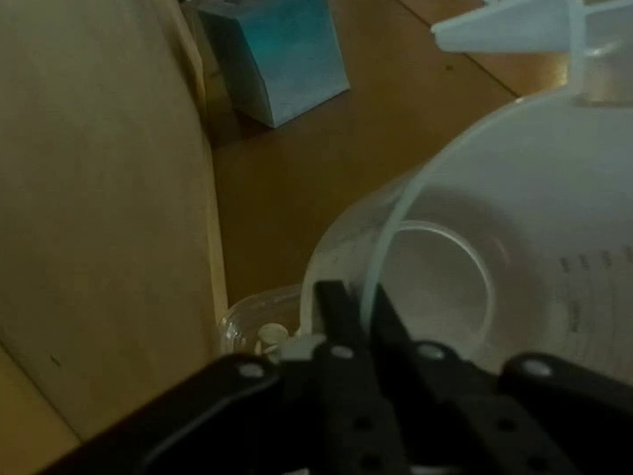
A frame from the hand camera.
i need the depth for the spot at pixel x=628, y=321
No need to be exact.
22 centimetres, roughly.

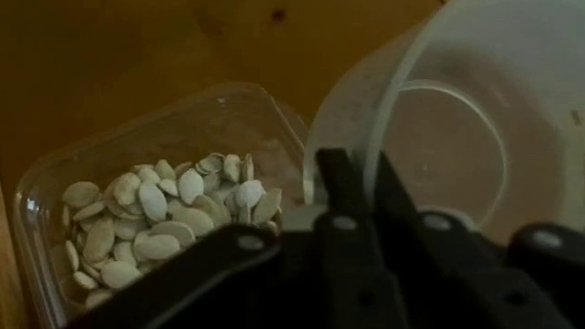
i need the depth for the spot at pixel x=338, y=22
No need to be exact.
46 centimetres, roughly.

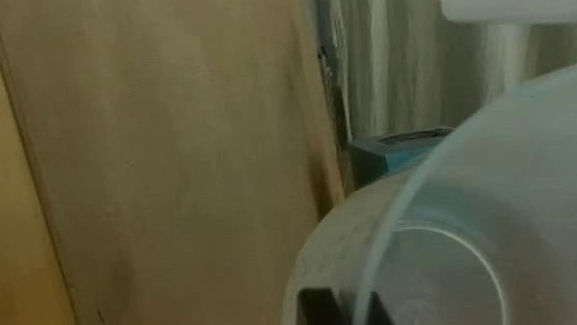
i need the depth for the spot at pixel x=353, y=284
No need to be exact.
16 centimetres, roughly.

